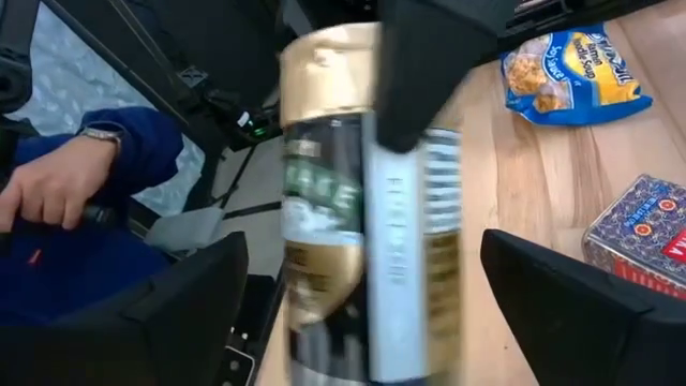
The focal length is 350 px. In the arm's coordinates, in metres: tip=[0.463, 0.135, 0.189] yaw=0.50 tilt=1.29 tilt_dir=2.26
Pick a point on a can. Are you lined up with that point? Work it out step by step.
Can: at (364, 216)
Where the gripper would land, going straight down: (373, 249)
Gap right in the image ≈ 0.009 m (as if seen from straight overhead; perspective puts the point's pixel left of the landing spot)
Gap up in the image ≈ -0.008 m (as if seen from straight overhead; perspective puts the point's pixel above the landing spot)
Image right, in the arm's axes = (cos(yaw), sin(yaw)) = (cos(0.50), sin(0.50)) = (0.878, 0.479)
Image up, in the arm's axes = (-sin(yaw), cos(yaw)) = (-0.479, 0.878)
Move = gap right * image right + gap up * image up = 0.009 * (0.878, 0.479) + (-0.008) * (-0.479, 0.878) = (0.012, -0.003) m
Goal = tip + move = (0.463, 0.135) + (0.012, -0.003) = (0.475, 0.132) m
Distance to move = sqrt(0.012^2 + (-0.003)^2) = 0.012 m
Lined up (within 0.02 m)? 0.012 < 0.02, so yes
